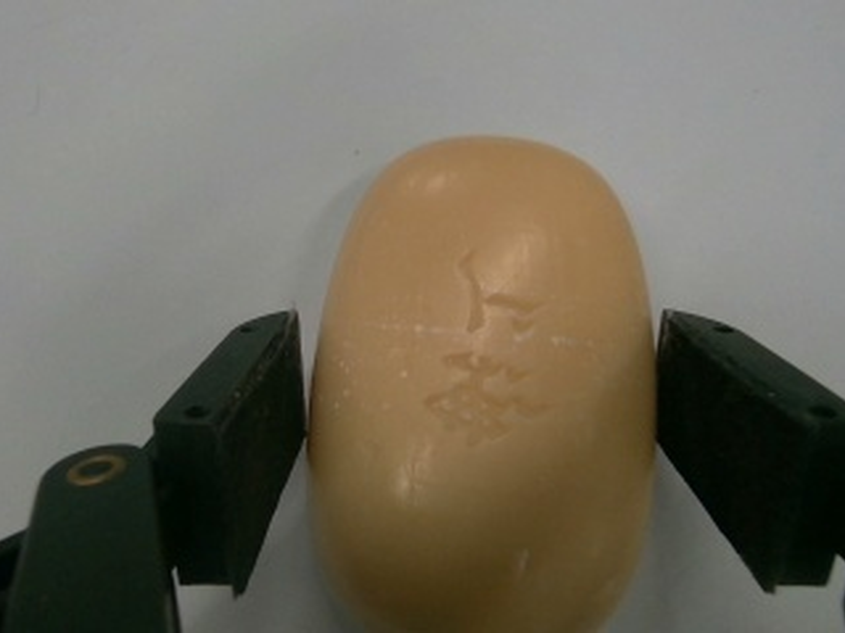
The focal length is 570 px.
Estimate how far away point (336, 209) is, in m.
0.127
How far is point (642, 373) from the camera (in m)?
0.084
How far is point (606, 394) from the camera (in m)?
0.079
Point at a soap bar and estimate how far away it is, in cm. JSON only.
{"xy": [481, 423], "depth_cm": 7.6}
